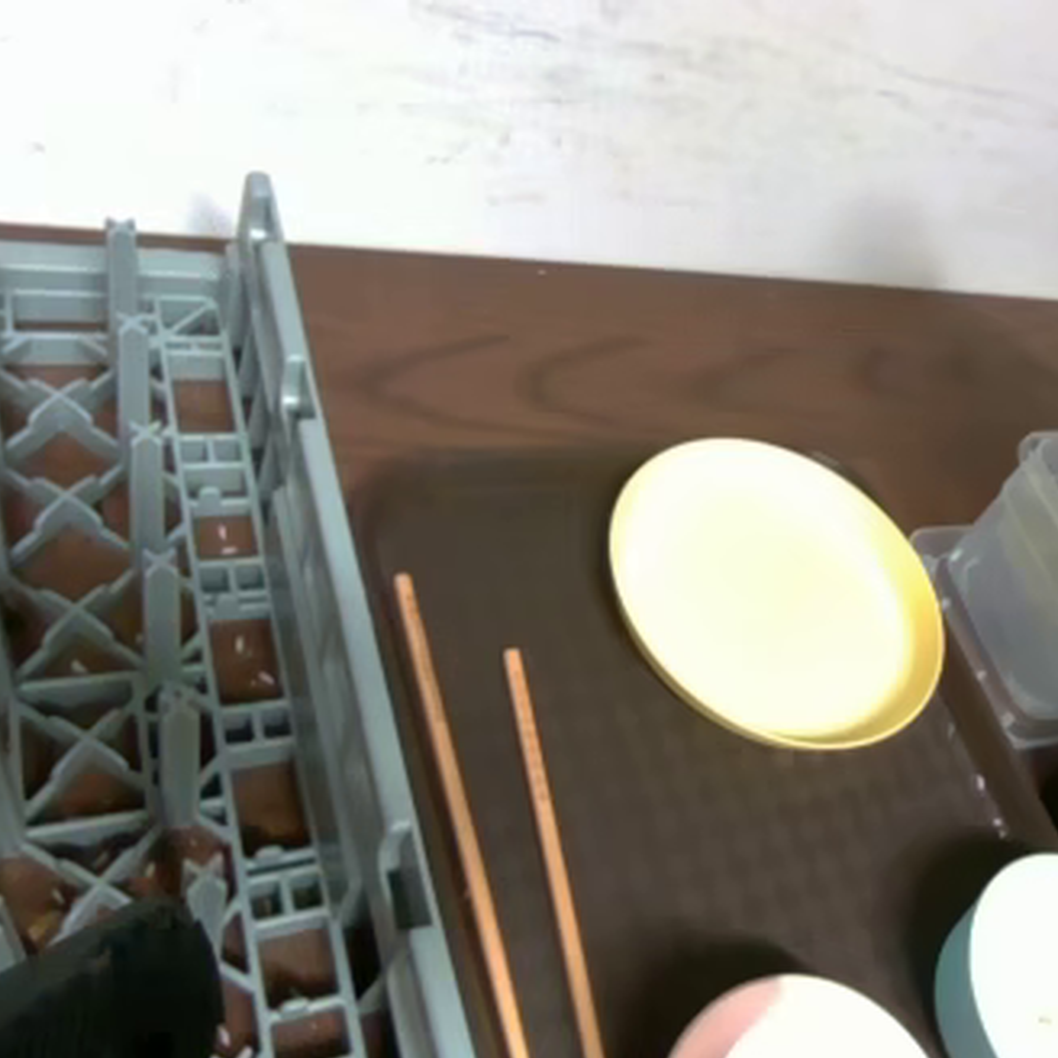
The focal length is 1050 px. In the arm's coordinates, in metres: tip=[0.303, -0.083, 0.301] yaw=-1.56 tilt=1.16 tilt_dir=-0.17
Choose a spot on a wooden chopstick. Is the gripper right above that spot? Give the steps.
Wooden chopstick: at (401, 582)
Going straight down, the gripper lands: below the picture
Error right in the picture ≈ -0.010 m
Error up in the picture ≈ 0.254 m
Picture right, in the arm's axes = (cos(yaw), sin(yaw)) = (cos(-1.56), sin(-1.56)) = (0.011, -1.000)
Picture up, in the arm's axes = (-sin(yaw), cos(yaw)) = (1.000, 0.011)
Move = error right * picture right + error up * picture up = -0.010 * (0.011, -1.000) + 0.254 * (1.000, 0.011) = (0.254, 0.013) m
Goal = tip + move = (0.303, -0.083) + (0.254, 0.013) = (0.557, -0.070) m
Length of the move = sqrt(0.254^2 + 0.013^2) = 0.254 m
Lined up (within 0.02 m)? 0.254 >= 0.02, so no
